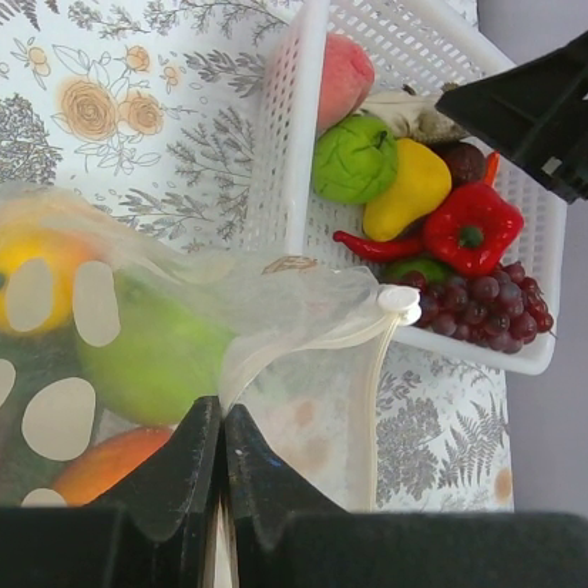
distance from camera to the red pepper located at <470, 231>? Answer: around 47.0 cm
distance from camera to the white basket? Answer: around 45.0 cm
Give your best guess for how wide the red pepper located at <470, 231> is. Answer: around 6.6 cm
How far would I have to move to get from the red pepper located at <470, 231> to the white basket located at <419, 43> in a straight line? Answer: around 15.8 cm
